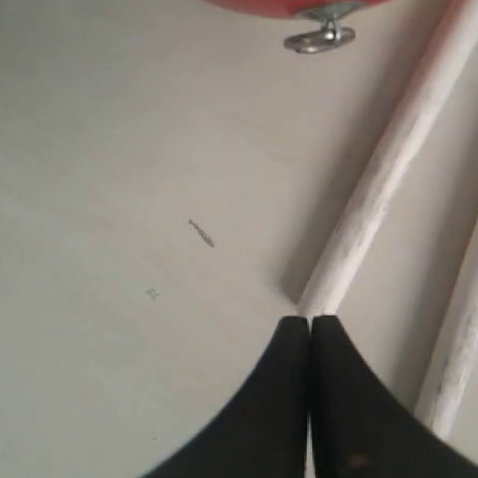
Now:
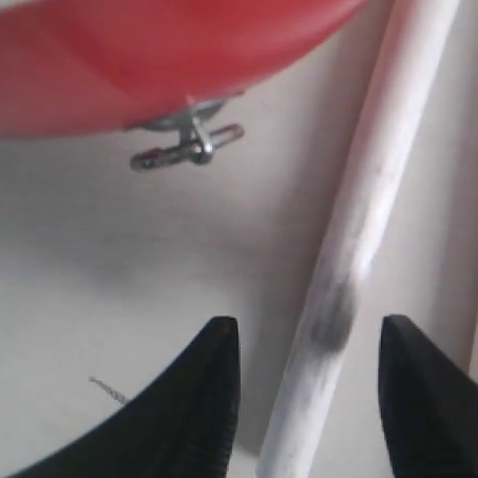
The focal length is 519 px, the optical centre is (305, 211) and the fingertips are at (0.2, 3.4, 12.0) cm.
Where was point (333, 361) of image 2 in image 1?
[370, 228]
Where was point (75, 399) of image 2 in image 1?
[174, 234]
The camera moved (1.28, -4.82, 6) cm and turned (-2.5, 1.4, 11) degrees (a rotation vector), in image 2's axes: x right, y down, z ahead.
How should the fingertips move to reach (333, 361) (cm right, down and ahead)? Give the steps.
In image 1: (370, 228)
Lens distortion: small
With the camera's turn undone = (370, 228) rotated by (2.5, -1.4, -11) degrees = (357, 194)
Disparity in y = 194 − 361 = -167 px
Pixels from centre = 194 − 211 = -17 px
Depth = (focal length × move down − pixels from centre × move ahead) ÷ disparity = (519 × (-4.82) − (-17) × 6) ÷ (-167) = (-2501.58 − (-102)) ÷ (-167) = -2399.58 ÷ (-167) = 14.4 cm
Right of the camera = (x − centre x) × depth ÷ focal length = (333 − 305) × 14.4 ÷ 519 = 0.8 cm
Down from the camera = (y − centre y) × depth ÷ focal length = (361 − 211) × 14.4 ÷ 519 = 4.2 cm
Offset = (right, down, depth) − fingertips = (0.8, 4.2, 14.4) − (0.2, 3.4, 12.0) = (0.6, 0.8, 2.4) cm
Between the fingers? no
